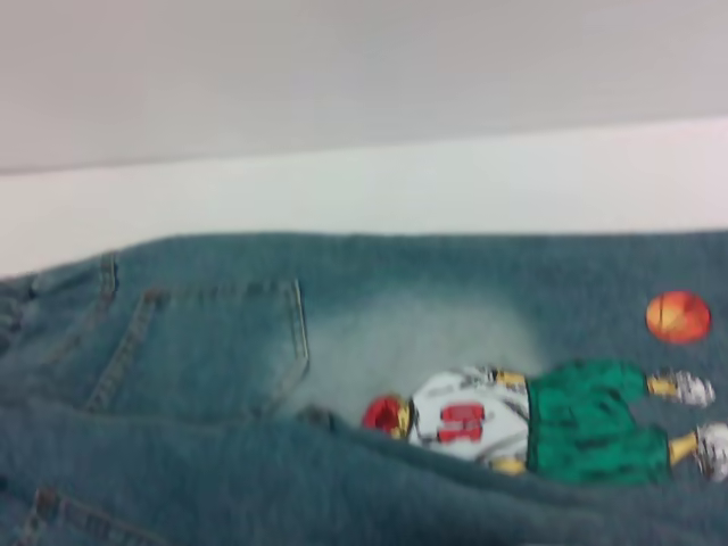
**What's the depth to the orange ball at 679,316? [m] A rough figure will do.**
0.32 m.

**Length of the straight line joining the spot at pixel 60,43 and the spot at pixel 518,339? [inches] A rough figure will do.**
16 in.

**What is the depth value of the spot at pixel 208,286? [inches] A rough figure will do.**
17 in.

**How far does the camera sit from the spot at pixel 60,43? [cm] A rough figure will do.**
51 cm.

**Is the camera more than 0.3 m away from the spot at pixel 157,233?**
Yep.

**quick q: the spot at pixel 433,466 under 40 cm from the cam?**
Yep.

